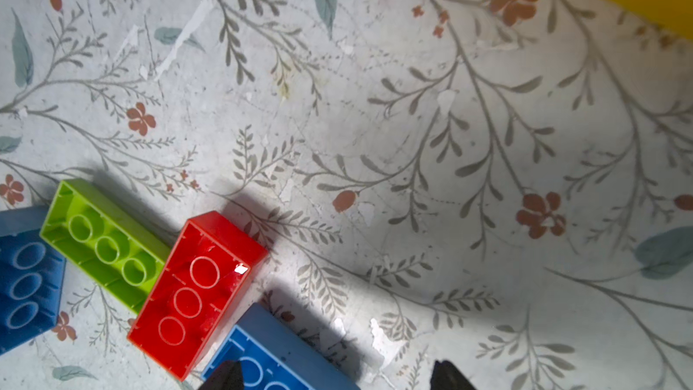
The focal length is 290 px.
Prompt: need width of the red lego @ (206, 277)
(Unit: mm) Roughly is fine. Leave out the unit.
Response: 31

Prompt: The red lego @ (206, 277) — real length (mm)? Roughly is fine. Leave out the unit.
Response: 68

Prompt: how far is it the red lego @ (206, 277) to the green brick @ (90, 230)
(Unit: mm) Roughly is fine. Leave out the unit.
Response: 65

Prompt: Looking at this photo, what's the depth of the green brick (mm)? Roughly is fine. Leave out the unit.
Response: 137

